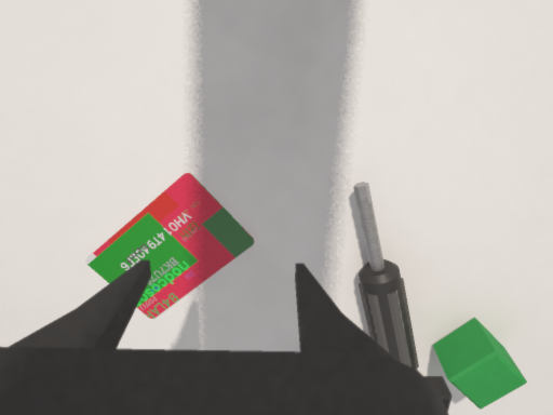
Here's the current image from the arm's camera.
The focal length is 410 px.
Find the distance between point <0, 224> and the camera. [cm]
Depth: 23.0 centimeters.
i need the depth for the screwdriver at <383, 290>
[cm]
That's 21.1 centimeters.
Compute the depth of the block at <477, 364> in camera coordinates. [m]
That's 0.219 meters.
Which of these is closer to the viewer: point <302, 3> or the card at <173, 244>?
Point <302, 3> is in front.
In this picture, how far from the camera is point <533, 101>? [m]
It's 0.193 meters away.
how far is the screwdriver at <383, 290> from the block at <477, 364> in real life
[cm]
About 6.7 centimeters apart.
